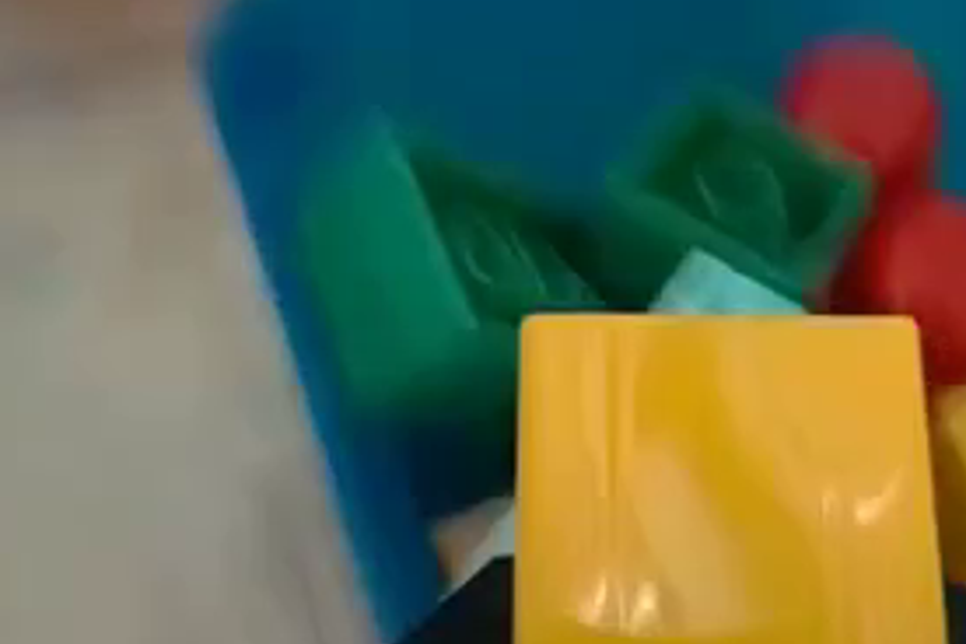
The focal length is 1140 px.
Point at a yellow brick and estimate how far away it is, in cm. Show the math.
Pixel: (729, 572)
Opposite edges: (516, 570), (939, 570)
Size in pixels = 939 − 516 = 423 px
True size ≈ 3.1 cm
Distance from the camera = focal length × true size / size in pixels = 1140 × 3.1 / 423 = 8.4 cm
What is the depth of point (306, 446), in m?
0.192
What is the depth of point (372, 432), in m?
0.141
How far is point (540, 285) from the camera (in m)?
0.150
